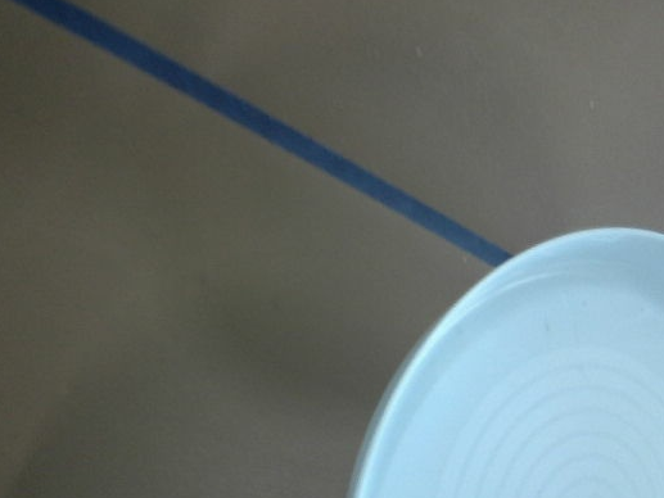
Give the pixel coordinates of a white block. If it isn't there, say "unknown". unknown
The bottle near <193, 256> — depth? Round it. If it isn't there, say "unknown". unknown
The plate near <559, 425> or point <290, 324>: which one is farther away from the camera? If it isn't there, say "unknown". point <290, 324>
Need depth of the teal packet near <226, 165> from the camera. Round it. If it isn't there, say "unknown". unknown
Point <21, 50> and point <207, 451>: how much farther off is the second one? Round it. about 0.04m
